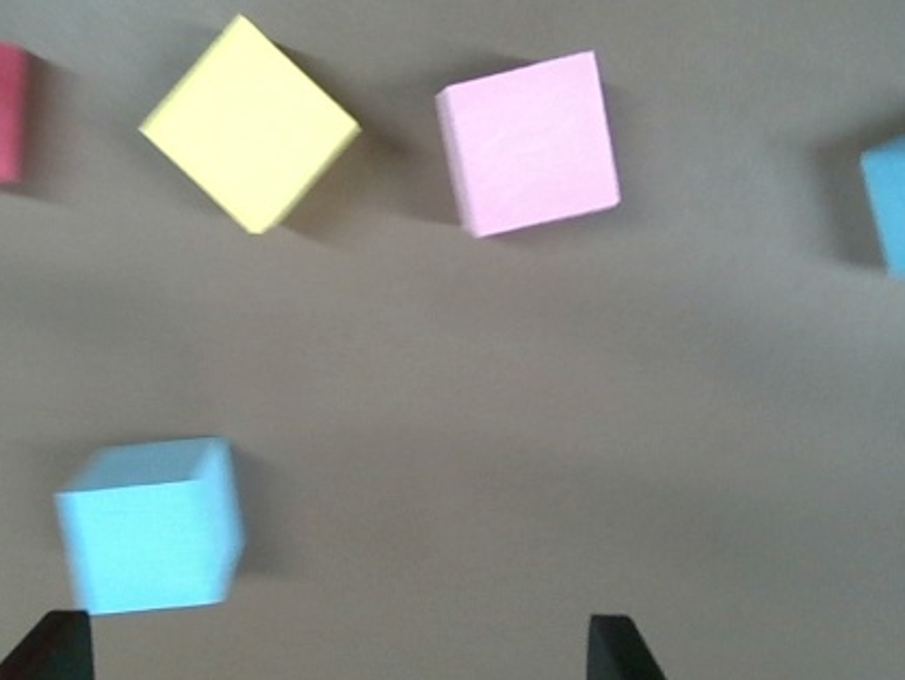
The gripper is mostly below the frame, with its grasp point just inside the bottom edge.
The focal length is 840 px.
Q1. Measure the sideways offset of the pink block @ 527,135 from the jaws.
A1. right by 6 centimeters

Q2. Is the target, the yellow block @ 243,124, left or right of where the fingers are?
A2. left

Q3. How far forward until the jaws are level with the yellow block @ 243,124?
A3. 18 centimeters

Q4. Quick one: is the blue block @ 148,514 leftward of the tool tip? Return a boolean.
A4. true

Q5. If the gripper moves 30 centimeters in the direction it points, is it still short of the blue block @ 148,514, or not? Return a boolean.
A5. false

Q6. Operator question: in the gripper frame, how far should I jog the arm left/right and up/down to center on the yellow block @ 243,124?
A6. left by 5 centimeters; up by 13 centimeters

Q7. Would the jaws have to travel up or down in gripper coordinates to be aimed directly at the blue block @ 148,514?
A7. down

